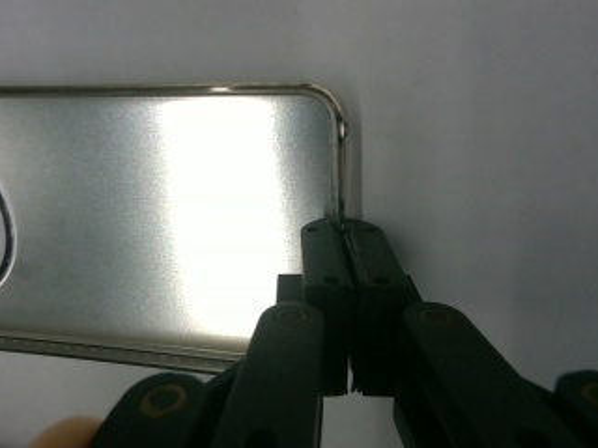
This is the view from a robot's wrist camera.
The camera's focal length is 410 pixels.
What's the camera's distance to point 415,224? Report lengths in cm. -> 10.0
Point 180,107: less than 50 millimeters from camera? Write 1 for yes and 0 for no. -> 0
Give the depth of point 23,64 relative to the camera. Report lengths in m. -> 0.117
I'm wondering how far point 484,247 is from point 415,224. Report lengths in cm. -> 1.7
